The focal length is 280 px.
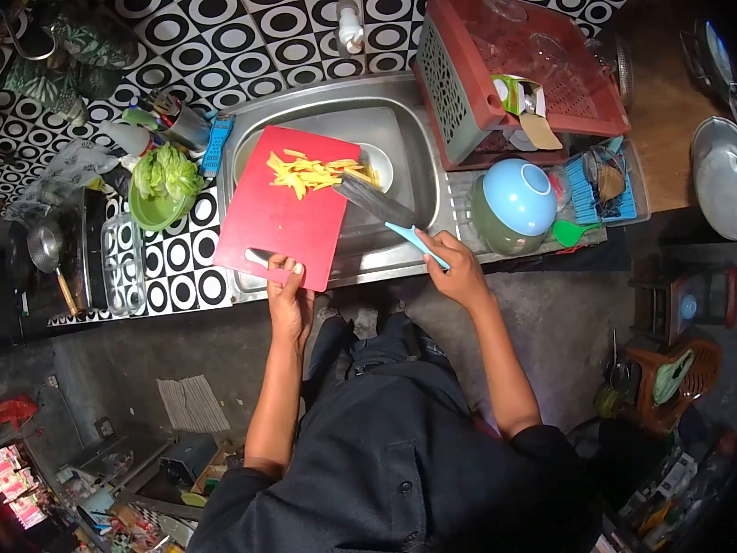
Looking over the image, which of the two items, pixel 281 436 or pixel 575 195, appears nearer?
pixel 281 436

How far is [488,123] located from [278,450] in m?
0.58

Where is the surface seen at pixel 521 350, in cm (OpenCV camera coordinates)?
(93.6, 45.3, 151.1)

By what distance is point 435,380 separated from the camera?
0.44m

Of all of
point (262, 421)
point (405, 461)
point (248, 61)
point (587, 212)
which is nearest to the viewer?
point (405, 461)

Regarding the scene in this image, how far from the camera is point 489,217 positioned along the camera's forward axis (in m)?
0.56

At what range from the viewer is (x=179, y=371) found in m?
1.43

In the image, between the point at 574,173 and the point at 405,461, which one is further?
the point at 574,173

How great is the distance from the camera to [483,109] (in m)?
0.32

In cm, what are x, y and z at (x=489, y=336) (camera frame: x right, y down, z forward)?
(19.0, 9.5, 41.0)

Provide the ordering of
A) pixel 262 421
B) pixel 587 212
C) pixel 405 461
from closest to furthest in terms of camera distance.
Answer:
pixel 405 461 → pixel 262 421 → pixel 587 212

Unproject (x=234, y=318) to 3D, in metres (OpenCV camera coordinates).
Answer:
(-0.735, 0.235, 1.431)

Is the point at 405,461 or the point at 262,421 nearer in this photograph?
the point at 405,461

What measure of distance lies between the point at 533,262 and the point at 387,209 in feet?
1.61

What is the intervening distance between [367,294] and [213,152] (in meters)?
1.00

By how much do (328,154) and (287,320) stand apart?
0.29 meters

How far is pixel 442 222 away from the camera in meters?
0.60

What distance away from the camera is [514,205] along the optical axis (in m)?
0.51

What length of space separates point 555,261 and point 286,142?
742mm

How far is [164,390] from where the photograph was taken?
1.44 m

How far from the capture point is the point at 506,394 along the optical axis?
387mm

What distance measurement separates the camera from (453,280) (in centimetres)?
42.2

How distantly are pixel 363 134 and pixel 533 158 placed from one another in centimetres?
43.5
